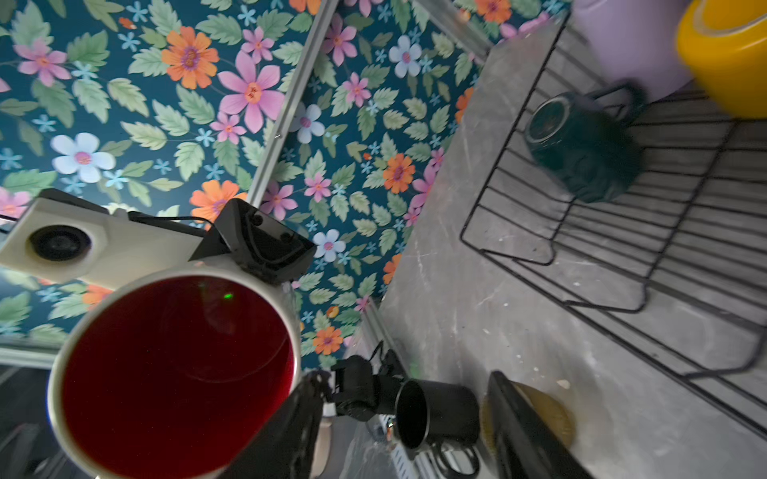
Input: To get my fingers lined up with the dish rack at 651,263, which way and how far do I move sideways in centimeters? Answer in JSON. Positive means right.
Output: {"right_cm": 25.9}
Input: To line the hand up with the teal mug at 579,142, how far left or right, and how far up or down in centimeters? Answer in JSON. Use signs: + is right and up.
Output: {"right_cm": 17.6, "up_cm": 4.2}
Input: how far forward must the claw go to be level with the dish rack at 651,263
In centimeters, please. Answer in JSON.
Output: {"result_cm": 16.7}
Input: how far forward along the approach axis is the teal mug at 579,142 relative to the finger tips
In centimeters, please. Answer in JSON.
Output: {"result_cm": 20.6}
